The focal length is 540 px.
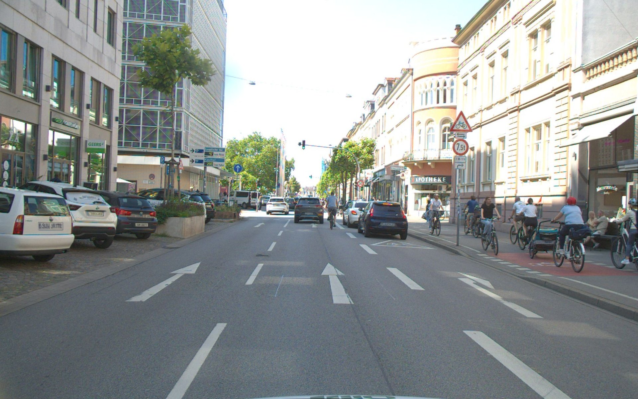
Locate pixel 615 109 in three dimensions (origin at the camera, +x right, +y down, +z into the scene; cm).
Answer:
(971, -276, 1790)

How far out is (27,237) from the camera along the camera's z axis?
10086mm

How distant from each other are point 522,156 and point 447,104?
24328mm

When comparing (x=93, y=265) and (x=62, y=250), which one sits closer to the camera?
(x=62, y=250)

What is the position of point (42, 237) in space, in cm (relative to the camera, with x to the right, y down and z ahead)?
(-544, 76, 1035)

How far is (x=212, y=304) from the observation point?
7.69 meters

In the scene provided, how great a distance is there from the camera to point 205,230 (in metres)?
23.5

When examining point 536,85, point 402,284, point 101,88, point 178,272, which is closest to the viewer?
point 402,284

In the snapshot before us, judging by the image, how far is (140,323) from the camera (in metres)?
6.49

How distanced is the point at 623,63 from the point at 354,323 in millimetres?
15804

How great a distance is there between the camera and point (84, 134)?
3180 cm

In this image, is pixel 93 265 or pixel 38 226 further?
pixel 93 265

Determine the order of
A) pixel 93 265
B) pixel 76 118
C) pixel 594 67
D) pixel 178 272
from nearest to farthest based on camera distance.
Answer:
pixel 178 272
pixel 93 265
pixel 594 67
pixel 76 118

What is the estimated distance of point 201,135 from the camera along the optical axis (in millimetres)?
64783

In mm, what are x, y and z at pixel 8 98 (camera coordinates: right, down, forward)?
(-13971, -4107, 23726)

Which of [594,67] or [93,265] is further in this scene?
[594,67]

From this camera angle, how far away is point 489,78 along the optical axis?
3114cm

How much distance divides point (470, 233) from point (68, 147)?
925 inches

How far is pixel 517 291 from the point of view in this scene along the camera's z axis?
9.96m

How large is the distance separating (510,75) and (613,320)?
2169 cm

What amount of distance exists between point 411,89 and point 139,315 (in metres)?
48.7

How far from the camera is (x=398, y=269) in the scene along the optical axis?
40.2 feet

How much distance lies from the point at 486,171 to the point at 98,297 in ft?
86.5
